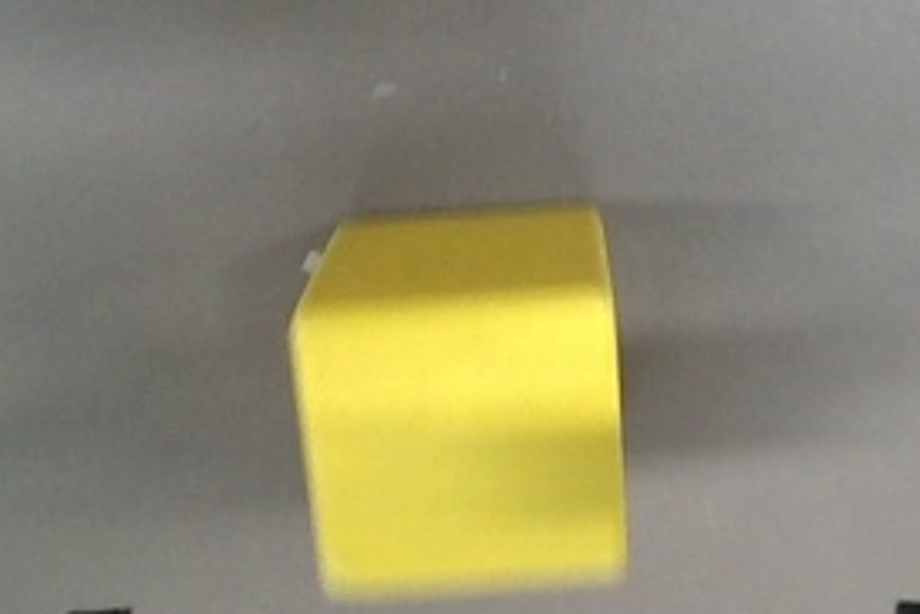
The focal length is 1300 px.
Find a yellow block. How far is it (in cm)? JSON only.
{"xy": [448, 335], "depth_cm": 20.4}
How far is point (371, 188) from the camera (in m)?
0.242
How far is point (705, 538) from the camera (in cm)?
26.2
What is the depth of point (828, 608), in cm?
26.7
